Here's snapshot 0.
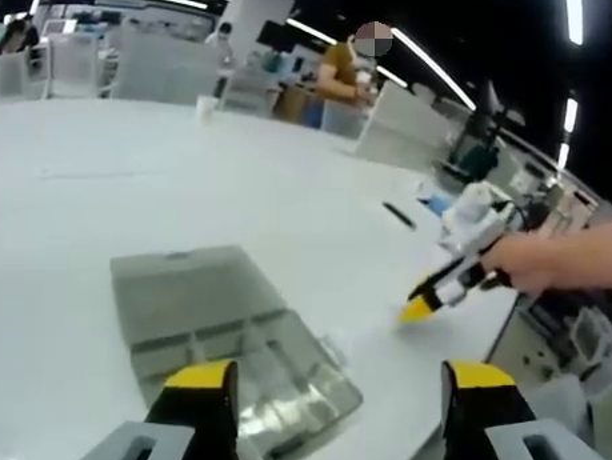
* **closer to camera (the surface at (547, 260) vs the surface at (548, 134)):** the surface at (547, 260)
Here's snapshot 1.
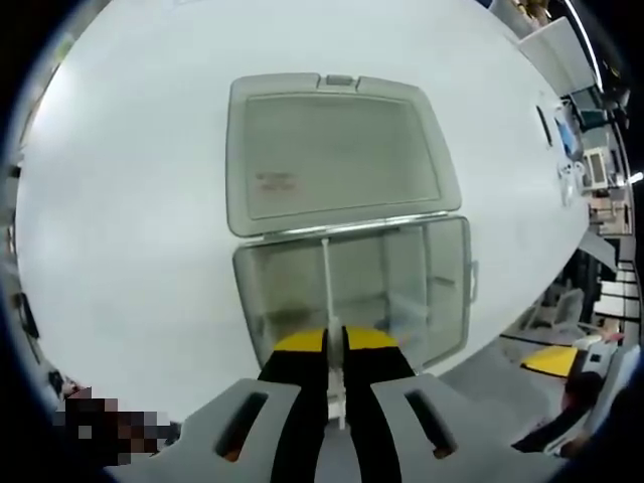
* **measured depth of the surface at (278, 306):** 15 centimeters
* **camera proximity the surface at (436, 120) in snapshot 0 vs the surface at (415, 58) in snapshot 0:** the surface at (436, 120) in snapshot 0
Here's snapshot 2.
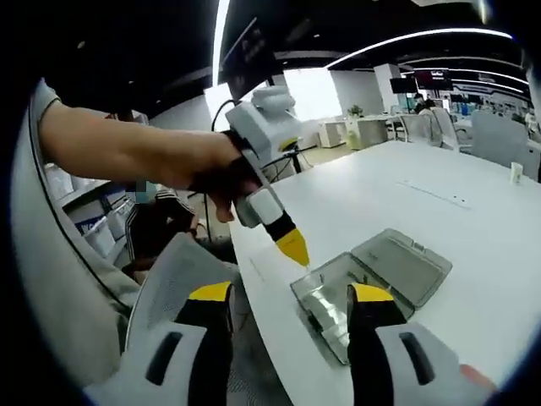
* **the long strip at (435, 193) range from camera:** 40 centimeters
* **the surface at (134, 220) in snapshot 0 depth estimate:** 35 centimeters
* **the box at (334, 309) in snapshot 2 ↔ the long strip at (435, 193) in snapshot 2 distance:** 47 centimeters
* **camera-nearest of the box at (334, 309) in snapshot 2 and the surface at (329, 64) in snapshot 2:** the box at (334, 309) in snapshot 2
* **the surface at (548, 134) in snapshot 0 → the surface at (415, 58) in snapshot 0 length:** 293 centimeters
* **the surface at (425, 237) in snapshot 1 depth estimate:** 18 centimeters
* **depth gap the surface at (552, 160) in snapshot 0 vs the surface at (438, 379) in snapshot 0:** 332 centimeters
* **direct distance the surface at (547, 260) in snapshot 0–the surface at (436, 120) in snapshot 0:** 139 centimeters
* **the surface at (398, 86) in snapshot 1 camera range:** 15 centimeters
